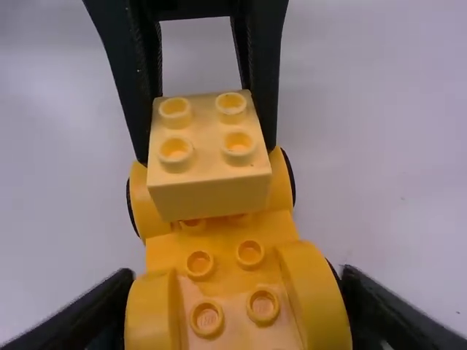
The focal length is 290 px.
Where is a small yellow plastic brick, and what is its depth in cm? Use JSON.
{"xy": [209, 170], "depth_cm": 7.4}
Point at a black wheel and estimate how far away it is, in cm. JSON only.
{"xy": [287, 162], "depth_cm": 10.7}
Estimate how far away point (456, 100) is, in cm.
16.4
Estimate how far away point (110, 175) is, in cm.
14.6
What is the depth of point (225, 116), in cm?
8.4
